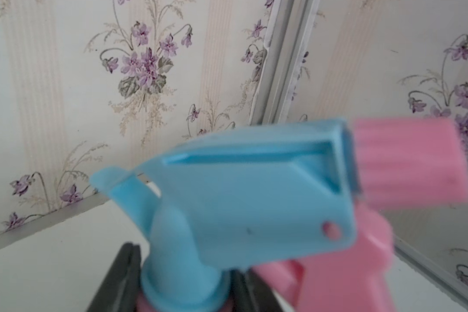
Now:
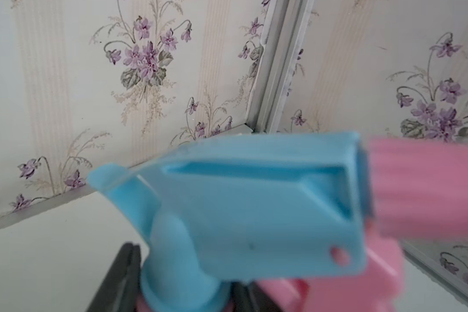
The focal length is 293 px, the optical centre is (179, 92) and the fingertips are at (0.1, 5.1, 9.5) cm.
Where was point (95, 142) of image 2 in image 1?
[92, 154]
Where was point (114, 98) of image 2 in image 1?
[111, 108]
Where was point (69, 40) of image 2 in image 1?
[62, 48]
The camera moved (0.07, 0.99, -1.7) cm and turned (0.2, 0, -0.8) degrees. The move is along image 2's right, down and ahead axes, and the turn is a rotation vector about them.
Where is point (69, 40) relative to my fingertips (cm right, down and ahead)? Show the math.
In image 1: (62, 48)
Lens distortion: small
Corrected for the turn = (62, 48) rotated by (-0.2, 0, 0.8) degrees = (63, 47)
Shift in y = 47 - 40 = 7 px, too small to triangulate
Depth ≈ 28.3 cm
Right of the camera ≈ -10.6 cm
Down from the camera ≈ -4.8 cm
From the fingertips = (right, down, depth) - fingertips = (-10.6, -4.8, 28.3) - (0.1, 5.1, 9.5) = (-10.7, -9.9, 18.8) cm
Between the fingers? no
